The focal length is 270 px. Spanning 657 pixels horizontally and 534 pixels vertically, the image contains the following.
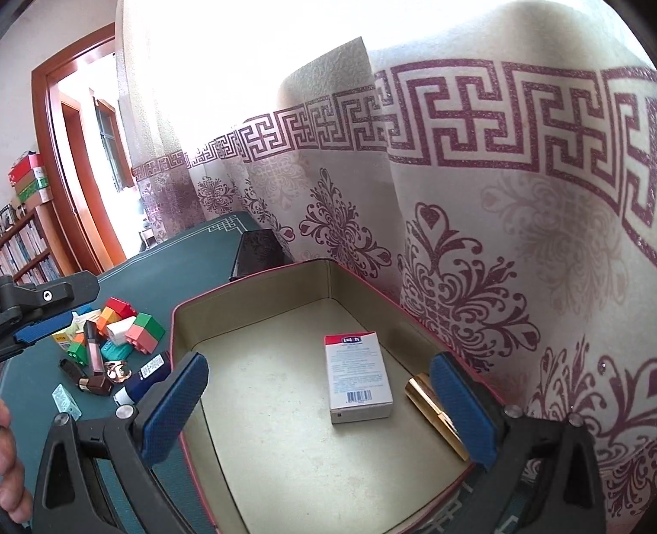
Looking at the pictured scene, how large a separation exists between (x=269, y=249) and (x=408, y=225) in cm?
30.0

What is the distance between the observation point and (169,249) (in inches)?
20.66

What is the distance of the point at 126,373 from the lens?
0.234m

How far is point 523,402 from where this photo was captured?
0.130m

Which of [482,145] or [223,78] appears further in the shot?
[223,78]

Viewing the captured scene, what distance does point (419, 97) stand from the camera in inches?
3.89

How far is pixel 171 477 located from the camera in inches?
5.50

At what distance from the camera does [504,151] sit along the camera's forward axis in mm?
88

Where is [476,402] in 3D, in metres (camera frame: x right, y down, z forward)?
(0.048, 0.042, 0.067)

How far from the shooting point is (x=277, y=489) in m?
0.135

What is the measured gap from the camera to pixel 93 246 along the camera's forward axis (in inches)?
48.28

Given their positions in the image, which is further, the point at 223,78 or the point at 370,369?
the point at 223,78

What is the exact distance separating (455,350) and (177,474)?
0.808ft

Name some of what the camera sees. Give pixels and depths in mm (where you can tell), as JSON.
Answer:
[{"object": "red box", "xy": [181, 324], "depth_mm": 234}, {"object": "gold tube", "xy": [436, 411]}, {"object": "white carton", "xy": [358, 378], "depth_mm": 192}]

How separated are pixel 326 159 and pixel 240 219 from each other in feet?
1.318

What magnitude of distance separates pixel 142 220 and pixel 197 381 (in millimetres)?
3727

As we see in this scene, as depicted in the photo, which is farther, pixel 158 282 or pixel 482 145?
pixel 158 282

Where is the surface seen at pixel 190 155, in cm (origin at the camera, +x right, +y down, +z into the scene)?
(-37.6, -31.2, 61.4)
